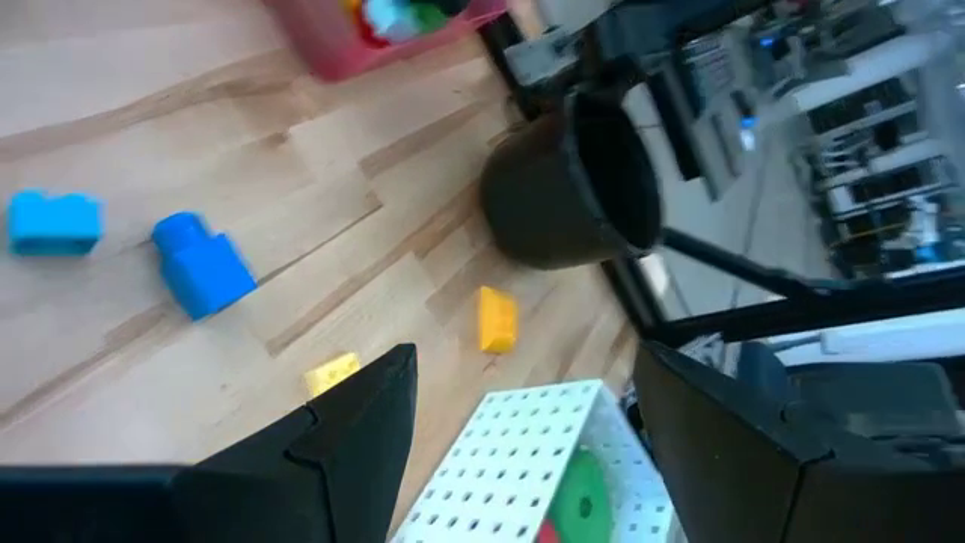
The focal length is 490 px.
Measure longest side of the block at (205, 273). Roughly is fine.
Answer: around 6 centimeters
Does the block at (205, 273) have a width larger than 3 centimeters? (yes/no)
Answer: yes
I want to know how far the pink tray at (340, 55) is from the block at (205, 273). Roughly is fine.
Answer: around 20 centimeters
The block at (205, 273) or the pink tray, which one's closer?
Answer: the block
